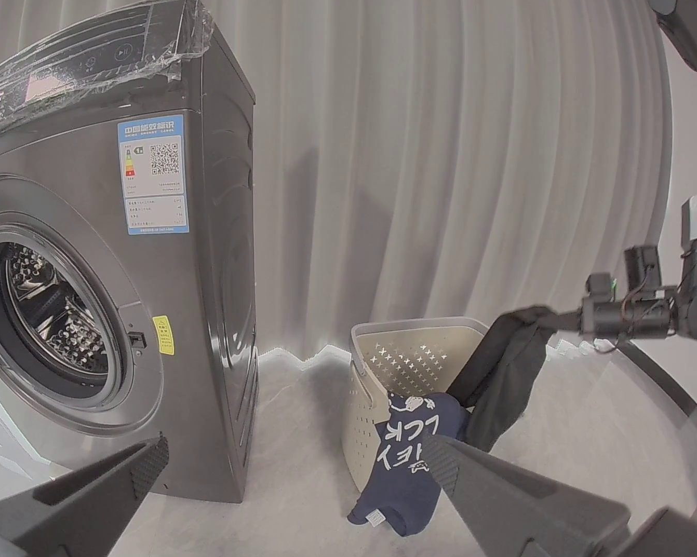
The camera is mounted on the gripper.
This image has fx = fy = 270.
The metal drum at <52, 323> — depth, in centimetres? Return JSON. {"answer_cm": 39.9}
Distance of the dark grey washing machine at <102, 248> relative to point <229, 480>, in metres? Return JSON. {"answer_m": 0.461}
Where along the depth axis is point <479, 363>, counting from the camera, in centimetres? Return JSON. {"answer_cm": 43.7}
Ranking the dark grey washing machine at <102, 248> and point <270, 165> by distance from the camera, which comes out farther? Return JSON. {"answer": "point <270, 165>"}
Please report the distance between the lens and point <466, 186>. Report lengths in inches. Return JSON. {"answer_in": 33.7}
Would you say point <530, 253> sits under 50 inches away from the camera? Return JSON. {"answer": true}
